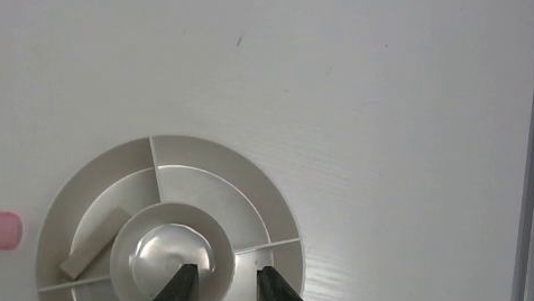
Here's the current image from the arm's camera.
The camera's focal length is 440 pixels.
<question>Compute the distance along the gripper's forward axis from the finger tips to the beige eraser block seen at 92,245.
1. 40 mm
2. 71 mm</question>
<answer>2</answer>
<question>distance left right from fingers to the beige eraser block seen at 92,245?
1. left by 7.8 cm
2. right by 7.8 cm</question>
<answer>1</answer>
